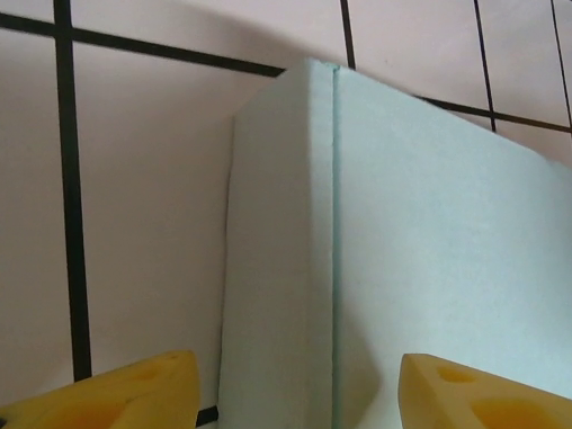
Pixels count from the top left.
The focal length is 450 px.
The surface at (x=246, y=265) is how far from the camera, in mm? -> Around 115 mm
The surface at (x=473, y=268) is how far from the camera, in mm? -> Around 127 mm
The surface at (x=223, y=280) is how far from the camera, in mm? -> Around 127 mm
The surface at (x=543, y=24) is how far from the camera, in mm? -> Around 280 mm
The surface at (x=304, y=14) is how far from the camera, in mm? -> Around 157 mm
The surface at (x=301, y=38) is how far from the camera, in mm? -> Around 155 mm
